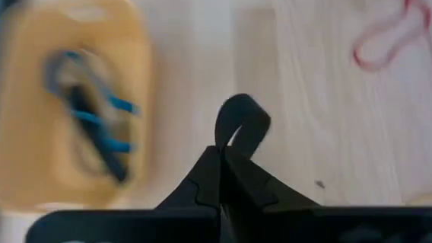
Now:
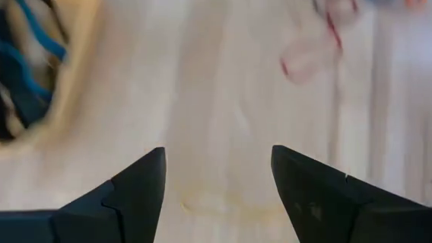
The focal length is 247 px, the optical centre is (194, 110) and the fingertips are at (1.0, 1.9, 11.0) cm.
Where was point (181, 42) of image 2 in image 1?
[234, 62]
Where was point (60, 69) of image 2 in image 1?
[132, 120]
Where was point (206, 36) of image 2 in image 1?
[258, 50]
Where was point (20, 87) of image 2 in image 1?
[105, 147]
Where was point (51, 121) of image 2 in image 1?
[135, 172]
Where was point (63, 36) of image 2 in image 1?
[128, 89]
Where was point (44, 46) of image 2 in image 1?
[116, 106]
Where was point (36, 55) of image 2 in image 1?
[111, 115]
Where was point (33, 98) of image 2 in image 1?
[117, 154]
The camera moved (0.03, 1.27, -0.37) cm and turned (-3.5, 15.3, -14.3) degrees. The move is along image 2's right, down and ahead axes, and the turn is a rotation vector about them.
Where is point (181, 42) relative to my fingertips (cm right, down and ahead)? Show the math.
In image 1: (234, 62)
Lens distortion: small
Corrected for the turn = (234, 62) rotated by (3.5, -15.3, 14.3) degrees = (181, 50)
Parallax in y = 50 - 42 = 8 px, too small to triangulate
Depth ~ 27.8 cm
Right of the camera = (x - centre x) * depth / focal length = (181 - 194) * 27.8 / 247 = -1.5 cm
Down from the camera = (y - centre y) * depth / focal length = (42 - 110) * 27.8 / 247 = -7.7 cm
Offset = (right, down, depth) - fingertips = (-1.5, -7.7, 27.8) - (1.0, 1.9, 11.0) = (-2.5, -9.6, 16.8) cm
Between the fingers? no
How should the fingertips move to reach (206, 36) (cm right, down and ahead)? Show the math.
In image 1: (258, 50)
Lens distortion: small
Corrected for the turn = (258, 50) rotated by (3.5, -15.3, 14.3) degrees = (206, 46)
Parallax in y = 46 - 36 = 10 px
Pixels from centre = 46 - 110 = -64 px
Depth = (focal length * move down - pixels from centre * move ahead) / parallax = (247 * 1.27 - (-64) * (-0.37)) / 10 = (313.69 - 23.68) / 10 = 290.01 / 10 = 29.0 cm
Right of the camera = (x - centre x) * depth / focal length = (206 - 194) * 29.0 / 247 = 1.4 cm
Down from the camera = (y - centre y) * depth / focal length = (36 - 110) * 29.0 / 247 = -8.7 cm
Offset = (right, down, depth) - fingertips = (1.4, -8.7, 29.0) - (1.0, 1.9, 11.0) = (0.4, -10.6, 18.0) cm
Between the fingers? no
